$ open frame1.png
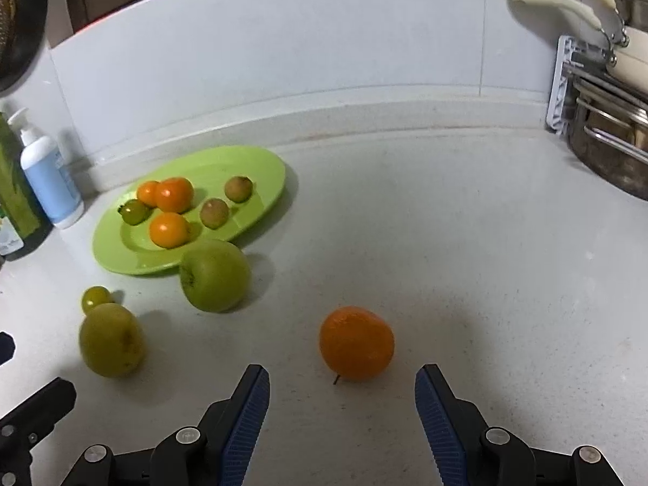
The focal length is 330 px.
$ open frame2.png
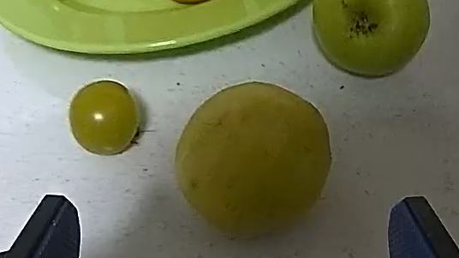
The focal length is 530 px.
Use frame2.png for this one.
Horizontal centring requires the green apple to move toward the left.
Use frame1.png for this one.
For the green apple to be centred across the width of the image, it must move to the right.
